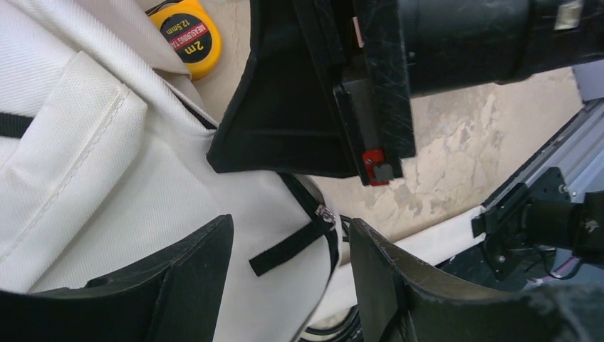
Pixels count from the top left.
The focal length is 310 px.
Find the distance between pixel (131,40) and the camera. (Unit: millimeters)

170 mm

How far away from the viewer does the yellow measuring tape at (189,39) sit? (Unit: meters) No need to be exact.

0.25 m

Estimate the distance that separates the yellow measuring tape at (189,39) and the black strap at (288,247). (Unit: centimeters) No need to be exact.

19 cm

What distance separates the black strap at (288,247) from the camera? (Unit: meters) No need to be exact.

0.19 m

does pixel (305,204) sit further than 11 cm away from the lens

yes

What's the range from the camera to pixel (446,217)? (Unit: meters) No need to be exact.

0.39 m

